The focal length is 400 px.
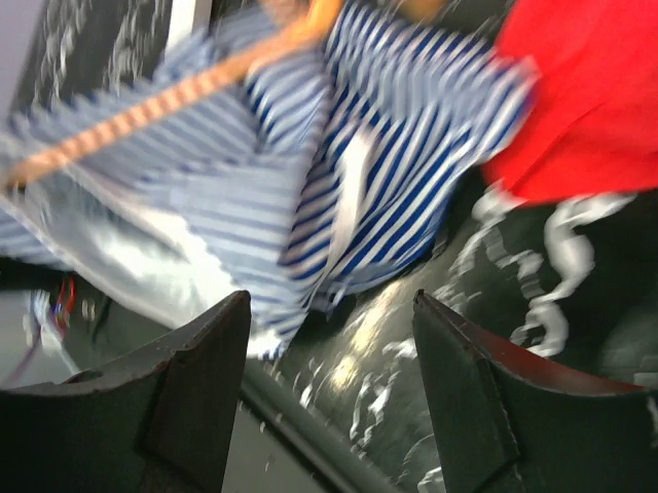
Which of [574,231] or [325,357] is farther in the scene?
[325,357]

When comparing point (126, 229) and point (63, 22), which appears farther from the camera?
point (63, 22)

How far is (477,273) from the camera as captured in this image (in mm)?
229

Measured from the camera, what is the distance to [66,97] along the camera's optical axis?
0.493m

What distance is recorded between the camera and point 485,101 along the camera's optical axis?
8.28 inches

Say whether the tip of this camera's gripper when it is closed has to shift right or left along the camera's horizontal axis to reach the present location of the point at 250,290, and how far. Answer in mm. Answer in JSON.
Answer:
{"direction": "left", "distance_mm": 44}

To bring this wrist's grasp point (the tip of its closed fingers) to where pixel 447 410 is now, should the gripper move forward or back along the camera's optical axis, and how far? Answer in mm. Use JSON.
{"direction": "back", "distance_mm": 44}

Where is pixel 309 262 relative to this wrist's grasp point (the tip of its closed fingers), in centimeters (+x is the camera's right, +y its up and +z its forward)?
(-1.1, 1.3, 7.2)

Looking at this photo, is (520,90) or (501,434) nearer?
(501,434)

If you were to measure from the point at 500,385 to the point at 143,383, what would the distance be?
64 mm

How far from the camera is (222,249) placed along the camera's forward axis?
21.5cm

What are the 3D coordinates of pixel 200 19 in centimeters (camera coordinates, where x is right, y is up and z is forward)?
(-11.7, 20.5, 35.2)

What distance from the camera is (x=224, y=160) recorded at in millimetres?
237

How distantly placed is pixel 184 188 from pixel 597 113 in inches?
8.46

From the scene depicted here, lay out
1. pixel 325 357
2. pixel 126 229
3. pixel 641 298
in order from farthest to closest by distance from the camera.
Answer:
pixel 325 357
pixel 126 229
pixel 641 298

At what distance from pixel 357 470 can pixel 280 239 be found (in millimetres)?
162

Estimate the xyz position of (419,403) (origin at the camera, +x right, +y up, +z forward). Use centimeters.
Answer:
(5.2, -9.1, 24.0)

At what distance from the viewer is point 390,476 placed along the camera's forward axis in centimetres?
24.7

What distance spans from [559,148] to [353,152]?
107 millimetres

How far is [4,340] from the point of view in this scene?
0.521 m

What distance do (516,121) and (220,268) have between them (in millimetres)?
172

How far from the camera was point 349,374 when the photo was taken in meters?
0.266

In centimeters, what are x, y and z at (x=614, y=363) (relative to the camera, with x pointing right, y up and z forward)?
(13.6, -5.4, 19.3)

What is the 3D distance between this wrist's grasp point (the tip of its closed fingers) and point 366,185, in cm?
9.8

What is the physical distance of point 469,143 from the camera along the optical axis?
0.705ft

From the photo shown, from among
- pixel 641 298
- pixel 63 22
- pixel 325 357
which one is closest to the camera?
pixel 641 298

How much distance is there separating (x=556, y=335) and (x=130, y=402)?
0.677ft
